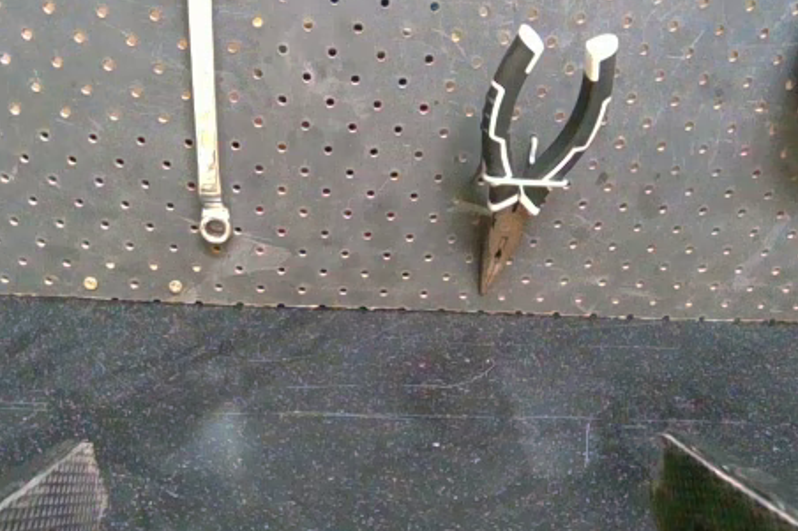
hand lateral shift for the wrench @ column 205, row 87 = left by 0.100 meters
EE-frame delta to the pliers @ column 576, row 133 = right by 0.091 meters, up by 0.006 meters, forward by 0.214 meters
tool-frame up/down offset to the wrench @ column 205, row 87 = up by 0.021 meters
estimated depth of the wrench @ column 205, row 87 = 0.307 meters
